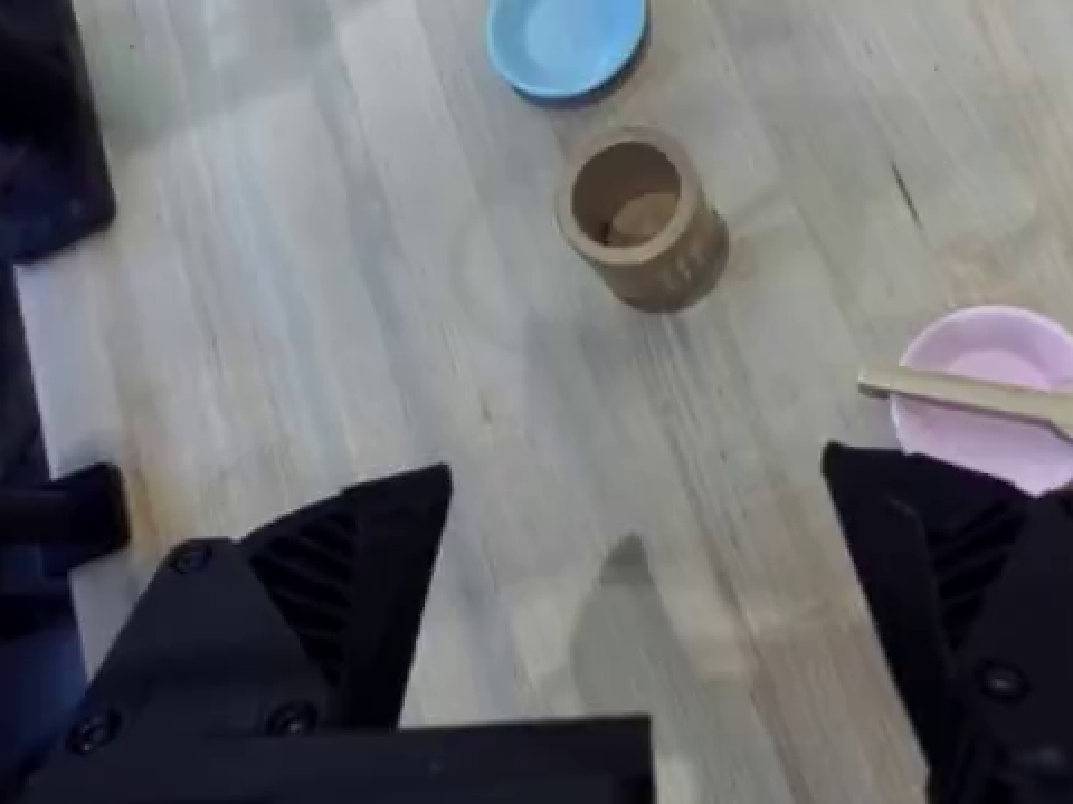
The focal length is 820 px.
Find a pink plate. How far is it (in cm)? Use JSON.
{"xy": [1002, 345], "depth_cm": 32.9}
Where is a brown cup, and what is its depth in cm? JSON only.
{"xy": [633, 213], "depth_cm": 35.9}
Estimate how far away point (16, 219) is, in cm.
43.4
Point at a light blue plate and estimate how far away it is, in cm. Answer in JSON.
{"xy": [564, 43], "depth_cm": 39.5}
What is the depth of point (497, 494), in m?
0.370
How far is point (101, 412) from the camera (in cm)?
42.0
